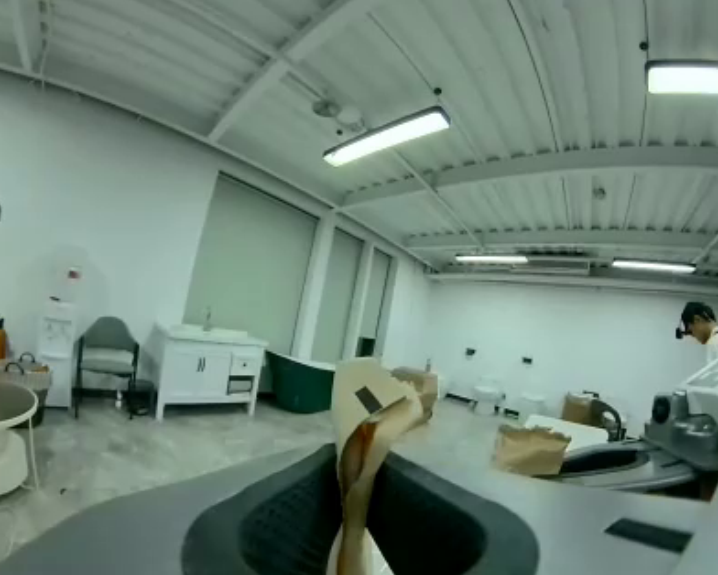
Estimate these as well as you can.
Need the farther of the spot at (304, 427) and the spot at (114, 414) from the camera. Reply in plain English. Comparing how far the spot at (304, 427) and the spot at (114, 414) are from the camera, the farther is the spot at (304, 427).
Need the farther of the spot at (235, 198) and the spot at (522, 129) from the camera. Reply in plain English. Comparing how far the spot at (235, 198) and the spot at (522, 129) are from the camera, the farther is the spot at (235, 198).
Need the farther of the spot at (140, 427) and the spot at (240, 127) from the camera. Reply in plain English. Comparing how far the spot at (140, 427) and the spot at (240, 127) are from the camera, the farther is the spot at (240, 127).
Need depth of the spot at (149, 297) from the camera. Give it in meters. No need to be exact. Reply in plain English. In camera coordinates, the spot at (149, 297) has a depth of 2.4 meters.
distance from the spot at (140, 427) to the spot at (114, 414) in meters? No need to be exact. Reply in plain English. In the real scene, the spot at (140, 427) and the spot at (114, 414) are separated by 0.3 meters, point to point.
